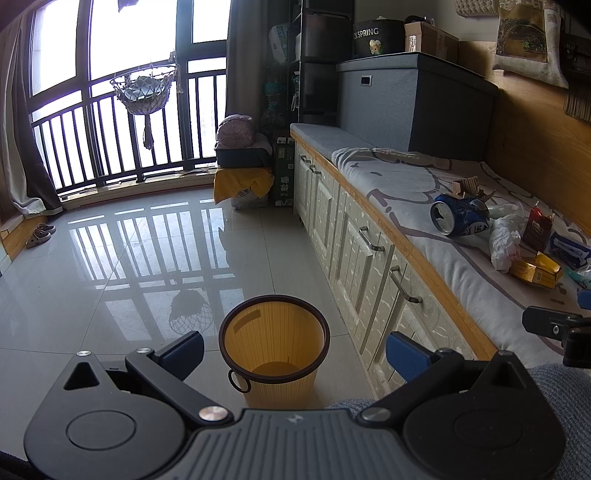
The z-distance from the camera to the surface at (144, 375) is 74mm.
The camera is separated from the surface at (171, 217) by 1632mm.
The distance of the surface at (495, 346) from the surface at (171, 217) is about 1775mm.
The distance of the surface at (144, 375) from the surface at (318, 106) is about 1522mm.
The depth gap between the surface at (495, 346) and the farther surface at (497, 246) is 59mm.
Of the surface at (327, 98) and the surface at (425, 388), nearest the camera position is the surface at (425, 388).
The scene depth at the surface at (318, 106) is 1288mm.
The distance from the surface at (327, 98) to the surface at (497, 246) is 1295mm.
